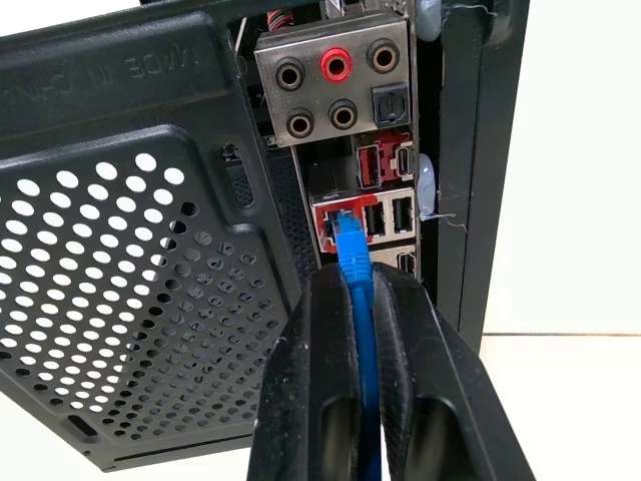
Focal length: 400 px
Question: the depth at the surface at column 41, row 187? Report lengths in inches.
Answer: 4.0 inches

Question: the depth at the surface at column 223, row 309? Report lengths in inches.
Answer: 5.1 inches

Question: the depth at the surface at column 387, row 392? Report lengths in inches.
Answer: 2.5 inches

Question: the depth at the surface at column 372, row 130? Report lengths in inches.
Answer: 4.2 inches

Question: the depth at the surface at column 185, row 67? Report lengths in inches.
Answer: 3.5 inches

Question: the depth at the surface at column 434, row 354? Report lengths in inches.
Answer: 2.5 inches

